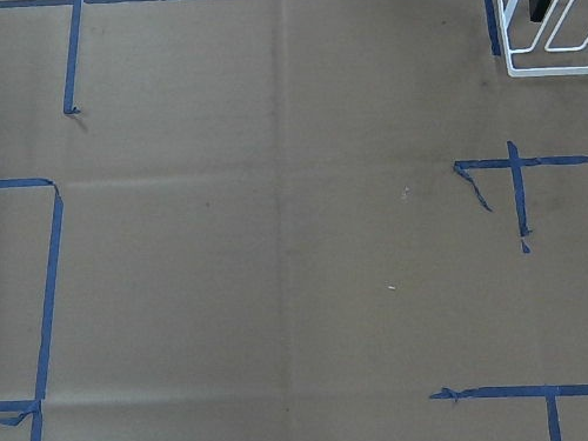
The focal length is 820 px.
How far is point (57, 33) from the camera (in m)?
0.98
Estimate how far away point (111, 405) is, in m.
0.79
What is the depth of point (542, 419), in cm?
76.5
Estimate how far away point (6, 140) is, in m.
0.92
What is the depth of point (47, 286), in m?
0.84
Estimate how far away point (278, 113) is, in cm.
91.3
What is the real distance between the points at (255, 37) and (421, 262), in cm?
32.8
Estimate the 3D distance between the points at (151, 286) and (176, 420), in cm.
13.8
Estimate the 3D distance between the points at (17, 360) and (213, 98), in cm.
35.0
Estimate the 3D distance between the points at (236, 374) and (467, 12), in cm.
49.0
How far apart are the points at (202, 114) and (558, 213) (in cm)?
39.4
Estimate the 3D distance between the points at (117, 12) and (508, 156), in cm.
48.3
